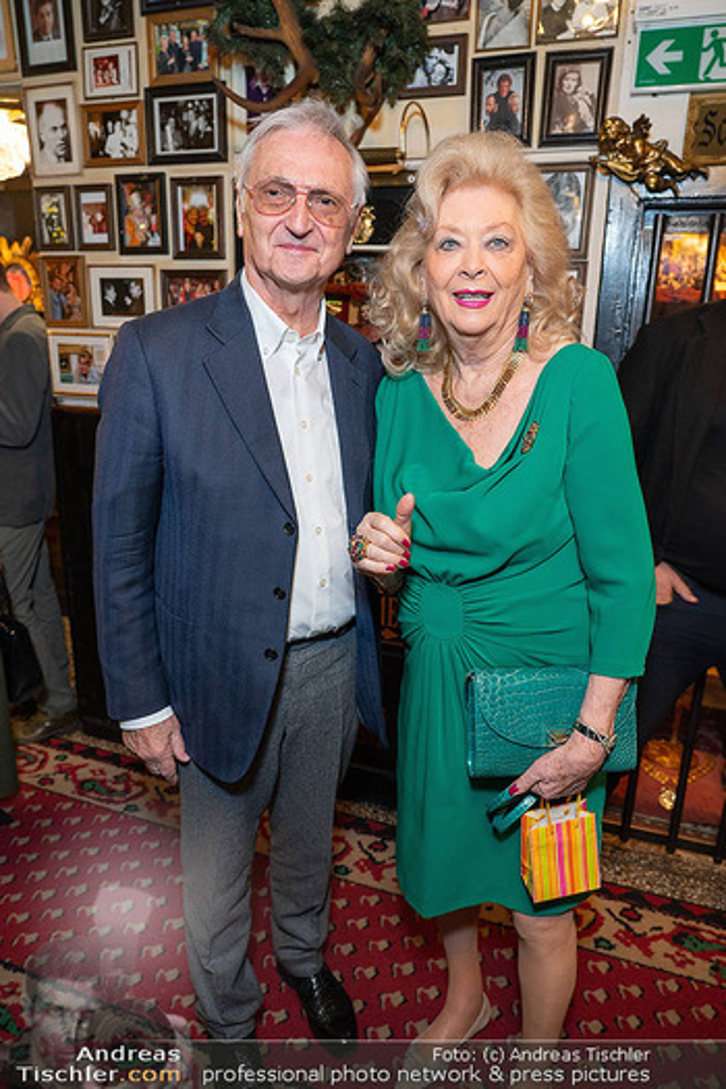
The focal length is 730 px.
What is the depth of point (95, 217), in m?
2.122
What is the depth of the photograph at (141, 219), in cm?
209.2
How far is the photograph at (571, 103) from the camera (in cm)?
172.2
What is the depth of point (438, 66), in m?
1.789
